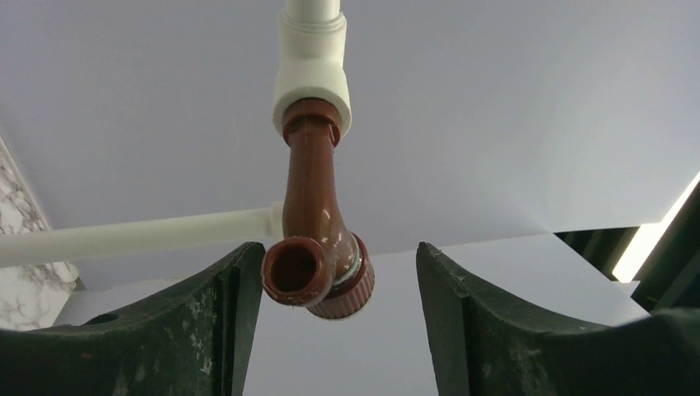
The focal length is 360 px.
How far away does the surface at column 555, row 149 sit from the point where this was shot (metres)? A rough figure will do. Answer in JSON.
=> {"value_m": 0.65}
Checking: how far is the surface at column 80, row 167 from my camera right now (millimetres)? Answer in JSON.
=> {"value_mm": 508}
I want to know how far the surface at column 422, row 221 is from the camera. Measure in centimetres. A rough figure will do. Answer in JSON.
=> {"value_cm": 69}
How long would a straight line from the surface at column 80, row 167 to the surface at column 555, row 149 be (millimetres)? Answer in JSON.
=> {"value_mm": 780}
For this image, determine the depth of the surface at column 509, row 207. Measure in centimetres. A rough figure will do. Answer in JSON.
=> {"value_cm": 71}
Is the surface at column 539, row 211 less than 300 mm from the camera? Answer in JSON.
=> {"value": false}
